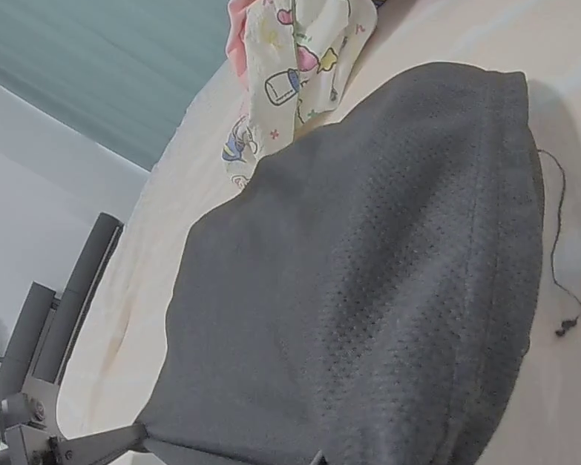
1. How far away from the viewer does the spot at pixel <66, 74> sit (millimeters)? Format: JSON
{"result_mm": 2244}
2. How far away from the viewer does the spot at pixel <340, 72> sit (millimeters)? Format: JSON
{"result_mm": 301}
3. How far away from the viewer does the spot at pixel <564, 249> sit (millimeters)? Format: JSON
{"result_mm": 98}
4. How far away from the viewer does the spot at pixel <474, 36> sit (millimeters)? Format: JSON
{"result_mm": 191}
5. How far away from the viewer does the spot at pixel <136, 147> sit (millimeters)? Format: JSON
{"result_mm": 2754}
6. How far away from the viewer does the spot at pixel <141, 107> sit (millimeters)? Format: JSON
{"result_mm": 2402}
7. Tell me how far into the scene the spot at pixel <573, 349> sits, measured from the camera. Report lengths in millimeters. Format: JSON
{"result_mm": 83}
